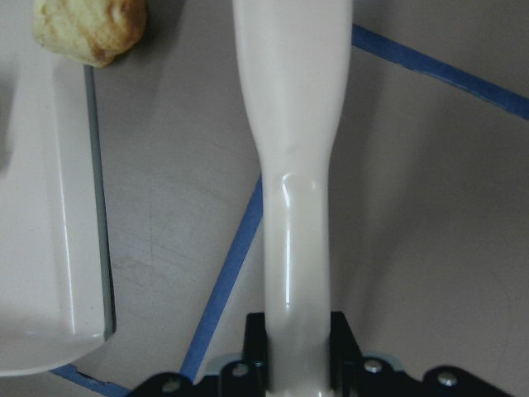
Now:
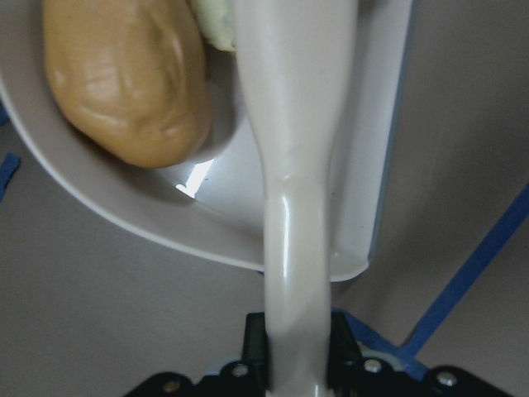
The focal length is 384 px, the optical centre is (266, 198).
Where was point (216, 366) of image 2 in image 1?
on the gripper
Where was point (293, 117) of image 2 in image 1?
moved
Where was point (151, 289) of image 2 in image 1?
out of view
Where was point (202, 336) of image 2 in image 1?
out of view
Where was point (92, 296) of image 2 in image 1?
out of view
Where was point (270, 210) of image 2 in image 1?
moved
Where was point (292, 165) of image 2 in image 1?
moved
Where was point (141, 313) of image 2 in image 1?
out of view
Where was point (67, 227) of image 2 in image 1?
out of view
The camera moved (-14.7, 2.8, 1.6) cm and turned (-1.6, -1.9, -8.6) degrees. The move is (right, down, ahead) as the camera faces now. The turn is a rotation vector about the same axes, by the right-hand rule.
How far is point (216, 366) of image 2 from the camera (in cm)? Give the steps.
Match in image 1: it moves with the camera, so can't triangulate
Depth by eye: about 11.6 cm
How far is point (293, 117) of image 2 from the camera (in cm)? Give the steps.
Match in image 1: it moved, so can't triangulate
Depth by eye: about 12.9 cm
